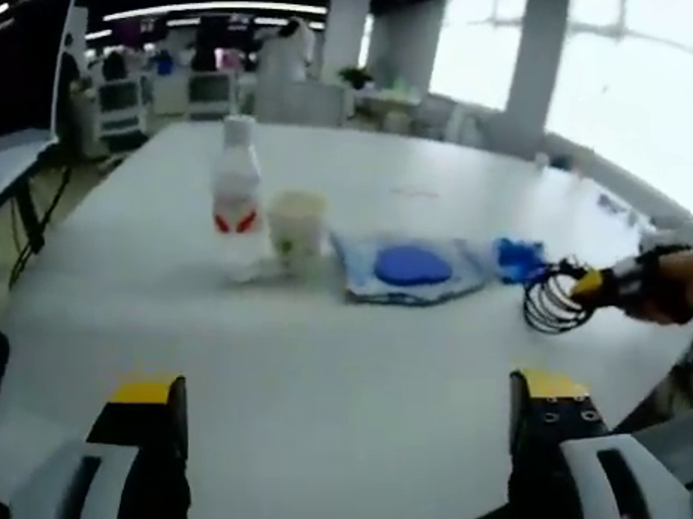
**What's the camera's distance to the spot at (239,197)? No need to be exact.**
About 11in from the camera.

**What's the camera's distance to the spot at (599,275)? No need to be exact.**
About 12in from the camera.

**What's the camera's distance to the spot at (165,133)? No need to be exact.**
About 33in from the camera.

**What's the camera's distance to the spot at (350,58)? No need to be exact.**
About 183in from the camera.

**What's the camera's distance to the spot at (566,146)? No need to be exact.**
About 82in from the camera.

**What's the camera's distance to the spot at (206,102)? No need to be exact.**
About 86in from the camera.

